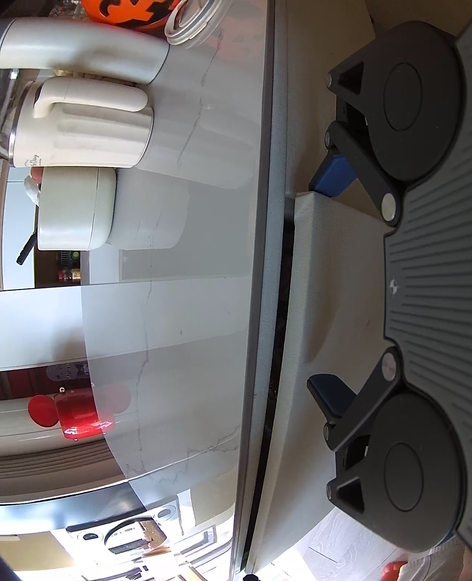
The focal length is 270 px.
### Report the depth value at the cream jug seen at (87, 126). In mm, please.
185 millimetres

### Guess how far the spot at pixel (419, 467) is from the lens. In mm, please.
38 millimetres

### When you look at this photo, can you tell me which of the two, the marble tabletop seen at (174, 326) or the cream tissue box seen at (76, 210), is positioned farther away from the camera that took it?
the cream tissue box

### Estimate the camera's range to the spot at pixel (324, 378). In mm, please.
115 millimetres

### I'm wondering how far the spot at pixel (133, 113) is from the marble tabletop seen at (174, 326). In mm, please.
215 millimetres

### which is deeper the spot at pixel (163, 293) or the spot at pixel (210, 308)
the spot at pixel (163, 293)

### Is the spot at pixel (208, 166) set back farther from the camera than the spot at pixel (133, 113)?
no

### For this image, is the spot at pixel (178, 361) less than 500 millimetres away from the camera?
yes

